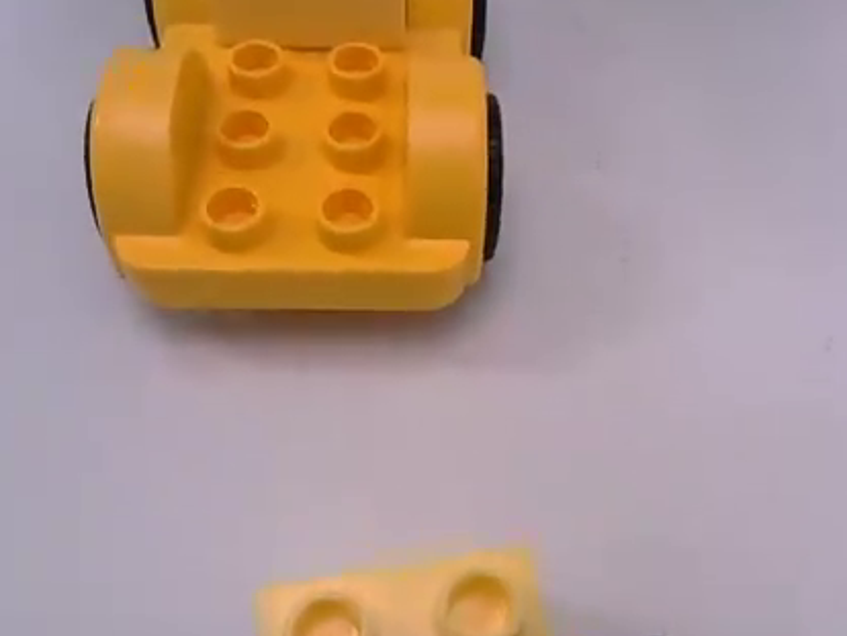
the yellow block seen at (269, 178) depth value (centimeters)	12
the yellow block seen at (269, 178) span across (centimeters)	6
